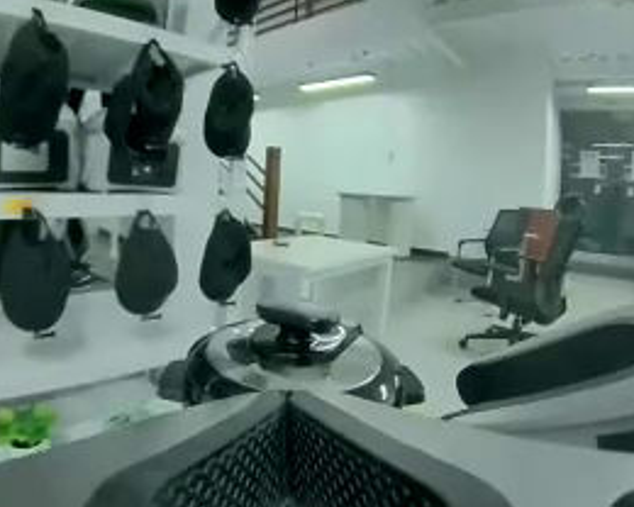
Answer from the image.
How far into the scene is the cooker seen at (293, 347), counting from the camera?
0.41 metres
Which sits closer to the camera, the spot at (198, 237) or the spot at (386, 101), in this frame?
The spot at (198, 237)
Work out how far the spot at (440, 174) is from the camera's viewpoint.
4.23 metres
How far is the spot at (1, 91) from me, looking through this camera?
0.51 metres
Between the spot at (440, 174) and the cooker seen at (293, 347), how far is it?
4.22 metres
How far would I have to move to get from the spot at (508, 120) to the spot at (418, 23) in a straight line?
1.59 metres
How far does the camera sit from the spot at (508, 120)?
3.76 metres
